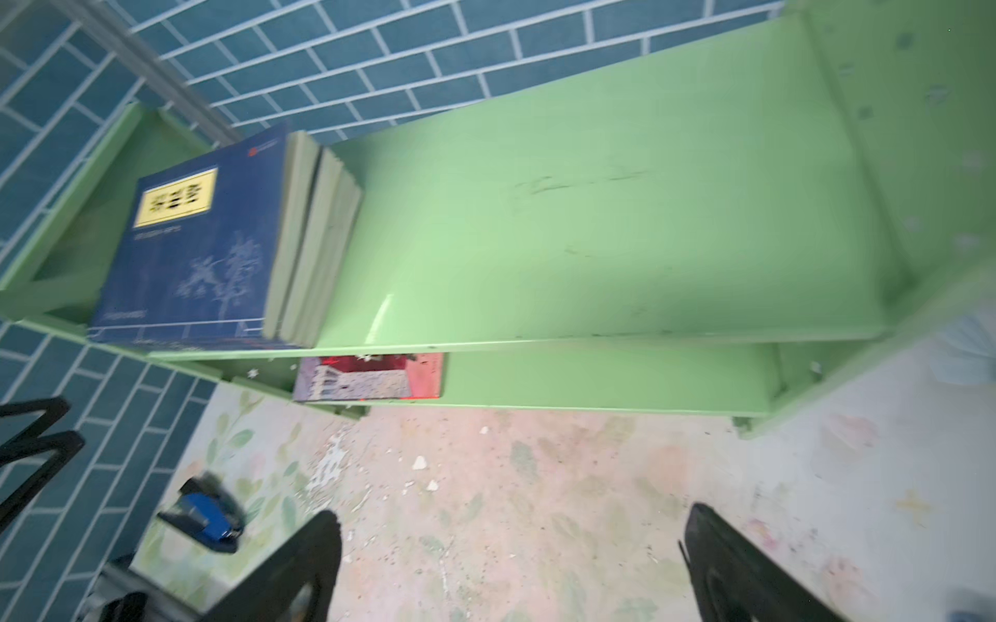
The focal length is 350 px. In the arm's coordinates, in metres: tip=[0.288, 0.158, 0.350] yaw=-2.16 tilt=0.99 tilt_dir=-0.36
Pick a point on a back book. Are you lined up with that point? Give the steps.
Back book: pixel (184, 290)
Going straight down, the gripper lands at: (604, 523)
Offset right in the picture ≈ -0.230 m
Offset up in the picture ≈ 0.129 m
Picture right, in the arm's axes = (cos(yaw), sin(yaw)) = (cos(-2.16), sin(-2.16)) = (-0.556, -0.831)
Picture up, in the arm's axes = (-sin(yaw), cos(yaw)) = (0.831, -0.556)
Move = offset right * picture right + offset up * picture up = -0.230 * (-0.556, -0.831) + 0.129 * (0.831, -0.556) = (0.235, 0.119) m
Goal = tip + move = (0.288, 0.158) + (0.235, 0.119) = (0.523, 0.277) m
Distance to move = sqrt(0.235^2 + 0.119^2) = 0.263 m
Lined up (within 0.02 m)? 0.263 >= 0.02, so no
